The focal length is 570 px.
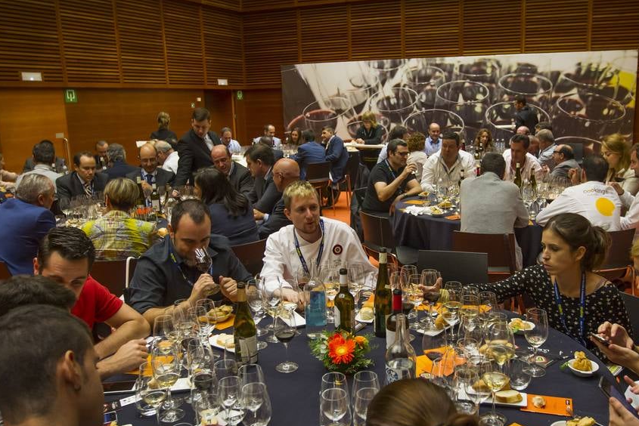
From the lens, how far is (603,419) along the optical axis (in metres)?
1.96

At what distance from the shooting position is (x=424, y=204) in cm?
632

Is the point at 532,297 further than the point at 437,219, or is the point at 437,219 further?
the point at 437,219

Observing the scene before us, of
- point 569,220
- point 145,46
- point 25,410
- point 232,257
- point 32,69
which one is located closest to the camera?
point 25,410

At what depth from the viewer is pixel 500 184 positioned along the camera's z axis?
4.89 m

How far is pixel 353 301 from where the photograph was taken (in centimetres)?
293

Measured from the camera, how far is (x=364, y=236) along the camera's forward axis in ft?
20.1

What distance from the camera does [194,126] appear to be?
26.6 feet

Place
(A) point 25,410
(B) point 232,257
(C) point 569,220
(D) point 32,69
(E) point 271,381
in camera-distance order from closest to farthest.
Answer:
(A) point 25,410 → (E) point 271,381 → (C) point 569,220 → (B) point 232,257 → (D) point 32,69

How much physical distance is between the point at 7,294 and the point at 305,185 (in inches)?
82.4

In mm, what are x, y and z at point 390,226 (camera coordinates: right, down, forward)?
(730, 137, 5766)

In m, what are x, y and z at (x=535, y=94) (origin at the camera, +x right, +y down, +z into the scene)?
(4.81, -2.64, 12.45)

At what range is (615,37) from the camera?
12002 mm

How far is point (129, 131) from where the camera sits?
12906 millimetres

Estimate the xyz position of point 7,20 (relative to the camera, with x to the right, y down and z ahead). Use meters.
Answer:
(-5.28, -3.27, 10.51)

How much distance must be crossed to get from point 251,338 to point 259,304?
0.44m

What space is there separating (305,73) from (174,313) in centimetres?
1264

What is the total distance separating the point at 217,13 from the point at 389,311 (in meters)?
13.7

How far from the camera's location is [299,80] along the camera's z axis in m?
14.9

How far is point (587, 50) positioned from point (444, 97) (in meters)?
3.24

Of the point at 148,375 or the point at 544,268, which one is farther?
the point at 544,268

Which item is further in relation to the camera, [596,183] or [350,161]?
[350,161]

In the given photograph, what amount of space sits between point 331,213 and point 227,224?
5546mm
